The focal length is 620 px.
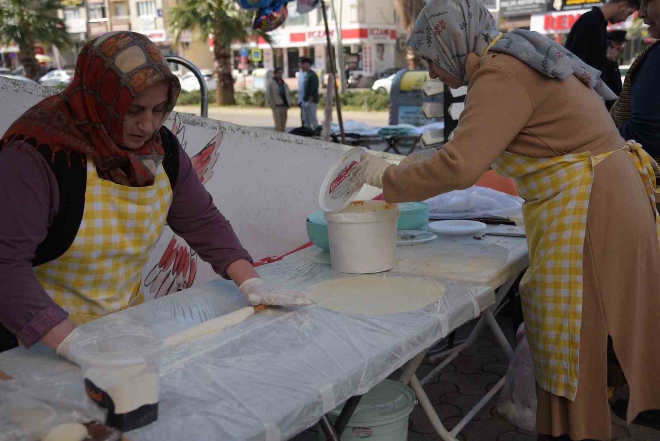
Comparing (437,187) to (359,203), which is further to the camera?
(359,203)

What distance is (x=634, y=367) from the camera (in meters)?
1.71

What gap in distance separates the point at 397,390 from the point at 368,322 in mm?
448

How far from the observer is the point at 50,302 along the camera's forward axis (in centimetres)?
130

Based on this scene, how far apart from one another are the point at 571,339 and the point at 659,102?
1.16 metres

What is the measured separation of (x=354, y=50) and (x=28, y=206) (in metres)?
34.3

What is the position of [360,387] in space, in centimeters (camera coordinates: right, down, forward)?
(6, 33, 124)

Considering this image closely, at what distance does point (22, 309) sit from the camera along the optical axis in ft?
4.16

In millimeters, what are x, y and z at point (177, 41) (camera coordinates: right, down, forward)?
(-5198, -6096, 21016)

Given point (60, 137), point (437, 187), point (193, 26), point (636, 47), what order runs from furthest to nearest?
point (636, 47) > point (193, 26) > point (437, 187) > point (60, 137)

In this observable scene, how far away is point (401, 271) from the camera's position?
1910 mm

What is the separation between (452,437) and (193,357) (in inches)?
36.8

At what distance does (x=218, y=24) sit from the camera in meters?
19.4

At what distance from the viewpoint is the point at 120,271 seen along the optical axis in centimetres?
162

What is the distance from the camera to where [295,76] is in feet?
120

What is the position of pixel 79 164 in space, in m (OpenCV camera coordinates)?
(-0.60, -0.13, 1.48)

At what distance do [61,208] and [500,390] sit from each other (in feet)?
6.81

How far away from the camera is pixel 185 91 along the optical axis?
80.5ft

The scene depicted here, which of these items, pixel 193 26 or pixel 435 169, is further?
pixel 193 26

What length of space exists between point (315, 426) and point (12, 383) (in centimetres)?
131

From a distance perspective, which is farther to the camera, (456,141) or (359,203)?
(359,203)

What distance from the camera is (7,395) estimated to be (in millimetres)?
1099

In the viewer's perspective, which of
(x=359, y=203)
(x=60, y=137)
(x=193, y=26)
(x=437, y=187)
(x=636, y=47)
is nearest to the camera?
(x=60, y=137)
